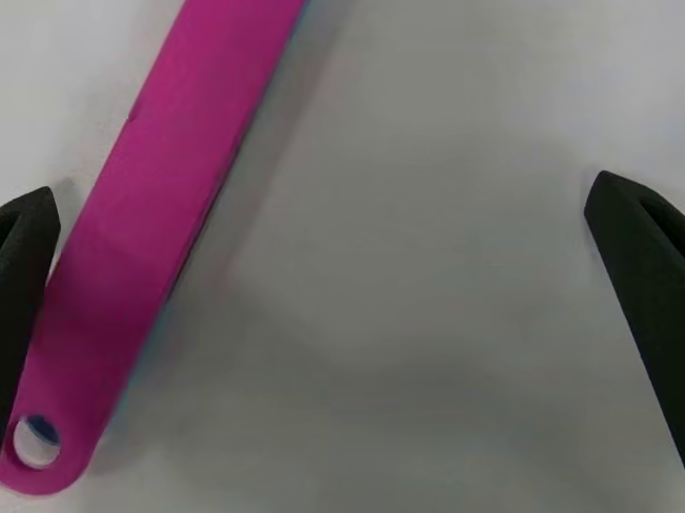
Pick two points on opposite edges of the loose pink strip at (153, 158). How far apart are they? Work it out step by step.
Real size ≈ 2.0 cm
Opposite edges: (116, 140), (219, 189)
Size in pixels = √((219 - 116)² + (189 - 140)²) = 114 px
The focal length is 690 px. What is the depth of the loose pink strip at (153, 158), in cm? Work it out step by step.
Distance from the camera = focal length · real size / size in pixels = 690 · 2.0 / 114 = 12.1 cm
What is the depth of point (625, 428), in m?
0.127
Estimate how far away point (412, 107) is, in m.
0.136
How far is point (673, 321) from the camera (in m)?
0.097
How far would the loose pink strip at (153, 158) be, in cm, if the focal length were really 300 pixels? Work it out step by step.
Distance from the camera = focal length · real size / size in pixels = 300 · 2.0 / 114 = 5.3 cm
